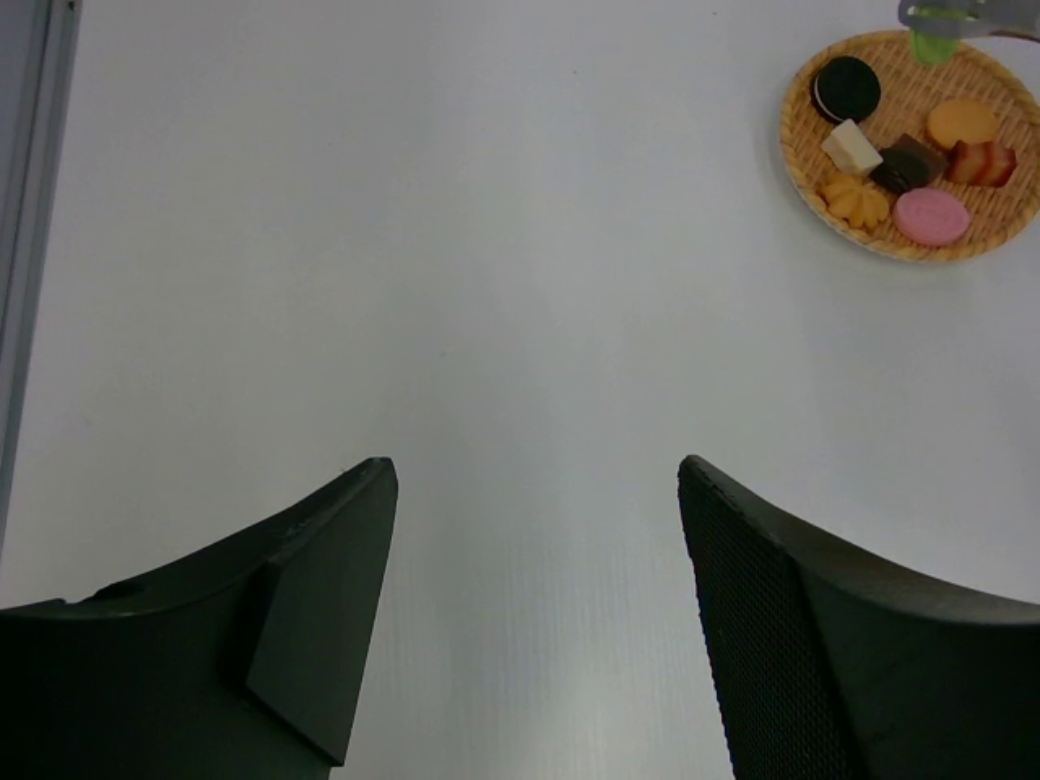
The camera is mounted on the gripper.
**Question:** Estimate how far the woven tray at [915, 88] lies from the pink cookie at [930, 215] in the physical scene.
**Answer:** Close to 10.6 centimeters.

